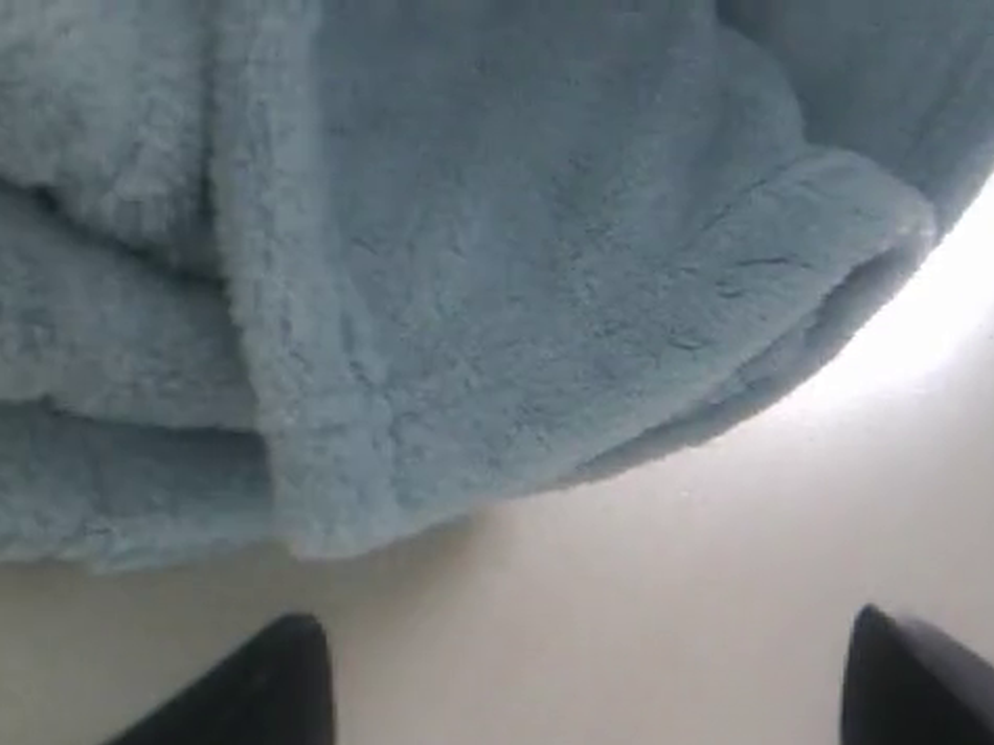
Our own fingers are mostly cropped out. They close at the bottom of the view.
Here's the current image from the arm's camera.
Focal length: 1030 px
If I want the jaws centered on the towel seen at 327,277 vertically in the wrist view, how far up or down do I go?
Up by 0.044 meters.

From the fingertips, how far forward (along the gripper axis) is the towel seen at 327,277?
0.045 meters.

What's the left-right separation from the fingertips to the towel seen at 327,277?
Left by 0.039 meters.

